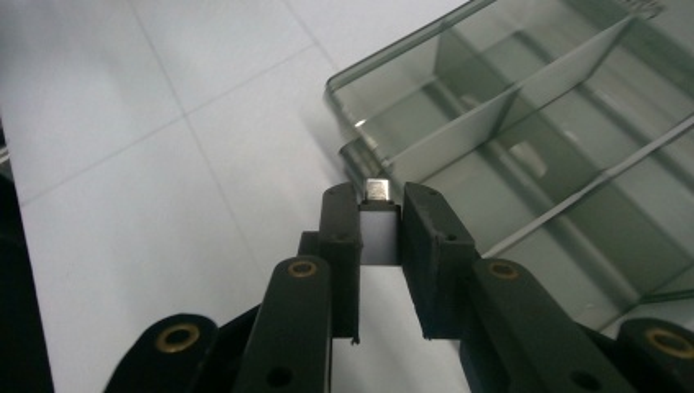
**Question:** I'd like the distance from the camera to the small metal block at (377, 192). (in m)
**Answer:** 0.103

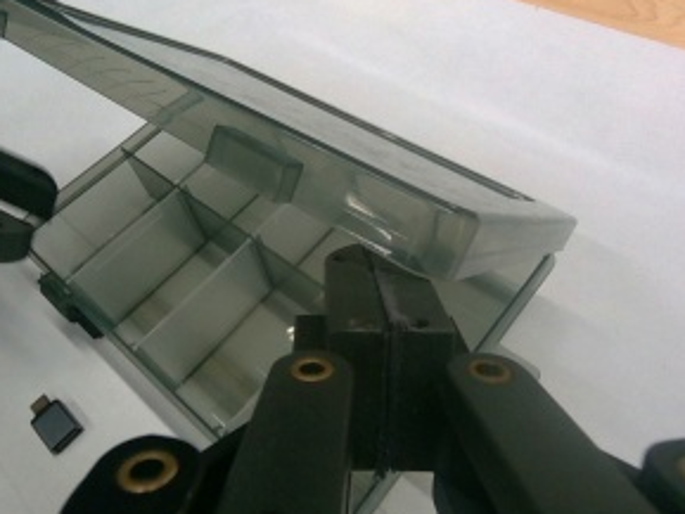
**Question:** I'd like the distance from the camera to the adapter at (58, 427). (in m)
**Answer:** 0.209

